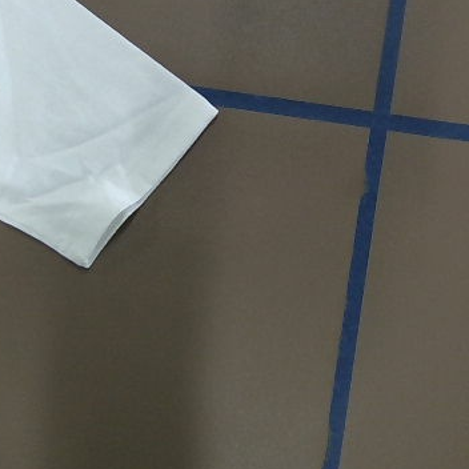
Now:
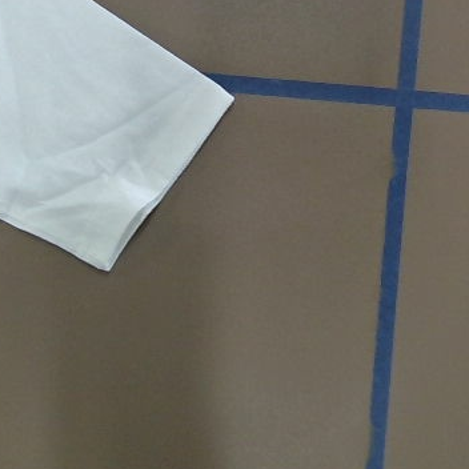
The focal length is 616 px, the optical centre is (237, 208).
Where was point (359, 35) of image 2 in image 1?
[339, 58]
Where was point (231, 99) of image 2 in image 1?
[215, 111]
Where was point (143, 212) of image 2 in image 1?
[124, 214]
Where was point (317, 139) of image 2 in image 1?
[295, 154]
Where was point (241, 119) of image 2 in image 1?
[224, 131]
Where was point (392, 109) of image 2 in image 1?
[367, 131]
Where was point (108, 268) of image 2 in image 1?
[88, 265]
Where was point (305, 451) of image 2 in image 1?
[266, 451]
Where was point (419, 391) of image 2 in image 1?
[377, 400]
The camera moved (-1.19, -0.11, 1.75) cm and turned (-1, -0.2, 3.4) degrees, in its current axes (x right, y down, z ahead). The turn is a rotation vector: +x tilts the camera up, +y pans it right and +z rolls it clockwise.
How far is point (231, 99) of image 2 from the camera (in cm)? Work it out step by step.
In image 1: (215, 111)
Lens distortion: small
Without the rotation = (215, 111) rotated by (1, 0.2, -3.4) degrees = (211, 101)
Shift in x = 211 - 231 = -20 px
Pixels from centre = 211 - 237 = -26 px
Depth = (focal length · move right - pixels from centre · move ahead) / shift = (616 · (-1.19) - (-26) · 1.75) / (-20) = (-733.04 - (-45.5)) / (-20) = -687.54 / (-20) = 34.4 cm
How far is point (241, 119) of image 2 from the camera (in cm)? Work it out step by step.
In image 1: (224, 131)
Lens distortion: small
Without the rotation = (224, 131) rotated by (1, 0.2, -3.4) degrees = (221, 121)
Shift in x = 221 - 241 = -20 px
Pixels from centre = 221 - 237 = -16 px
Depth = (focal length · move right - pixels from centre · move ahead) / shift = (616 · (-1.19) - (-16) · 1.75) / (-20) = (-733.04 - (-28)) / (-20) = -705.04 / (-20) = 35.3 cm
